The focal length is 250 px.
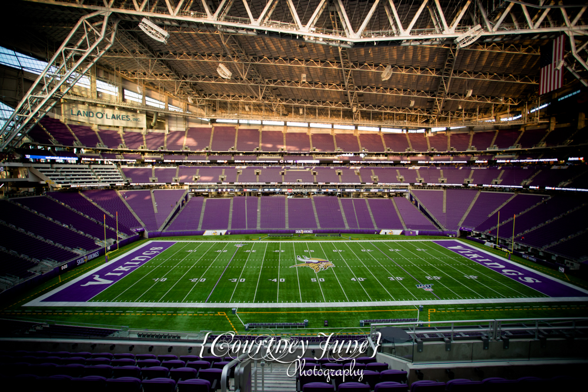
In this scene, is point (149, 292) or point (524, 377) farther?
point (149, 292)

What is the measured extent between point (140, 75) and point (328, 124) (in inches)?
1107

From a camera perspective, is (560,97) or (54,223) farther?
(560,97)

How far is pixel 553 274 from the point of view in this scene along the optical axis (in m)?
19.1

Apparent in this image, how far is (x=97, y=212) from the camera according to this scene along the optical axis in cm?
2692

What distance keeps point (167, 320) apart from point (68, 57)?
23.2m

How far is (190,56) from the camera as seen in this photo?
2702 cm

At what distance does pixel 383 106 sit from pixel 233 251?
98.1 ft

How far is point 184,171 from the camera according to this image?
38.0m

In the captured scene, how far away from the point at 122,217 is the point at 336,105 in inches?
1247

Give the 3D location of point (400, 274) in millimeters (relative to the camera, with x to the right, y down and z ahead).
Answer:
(8124, 5953, 19031)

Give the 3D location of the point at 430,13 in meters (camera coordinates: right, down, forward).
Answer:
(10.50, -14.00, 19.20)

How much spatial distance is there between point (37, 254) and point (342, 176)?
3502cm

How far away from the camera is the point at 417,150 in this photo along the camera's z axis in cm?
4156

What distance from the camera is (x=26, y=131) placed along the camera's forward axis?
21969mm

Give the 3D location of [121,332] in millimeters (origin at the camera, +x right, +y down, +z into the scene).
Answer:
(-6725, 5339, 9742)

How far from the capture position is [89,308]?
13.8 m

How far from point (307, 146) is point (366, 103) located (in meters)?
11.2

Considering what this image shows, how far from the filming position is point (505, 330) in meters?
6.33

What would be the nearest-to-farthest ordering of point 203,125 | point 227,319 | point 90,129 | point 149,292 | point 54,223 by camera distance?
1. point 227,319
2. point 149,292
3. point 54,223
4. point 90,129
5. point 203,125

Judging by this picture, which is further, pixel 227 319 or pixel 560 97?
pixel 560 97

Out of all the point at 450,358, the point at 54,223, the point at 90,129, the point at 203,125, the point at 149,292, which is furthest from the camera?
the point at 203,125

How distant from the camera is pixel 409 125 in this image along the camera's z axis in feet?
130
